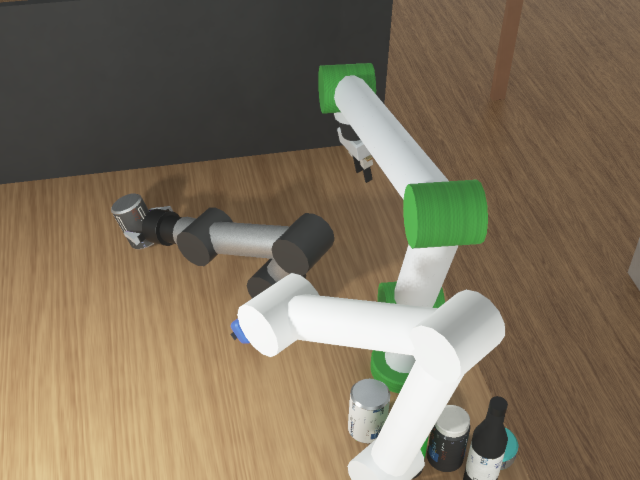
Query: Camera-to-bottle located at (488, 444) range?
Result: 156 cm.
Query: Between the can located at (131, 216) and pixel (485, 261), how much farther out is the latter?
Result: 142 cm.
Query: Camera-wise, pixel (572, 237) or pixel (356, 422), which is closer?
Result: Pixel (356, 422).
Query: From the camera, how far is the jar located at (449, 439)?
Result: 162 cm.
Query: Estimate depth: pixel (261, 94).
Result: 228 cm.
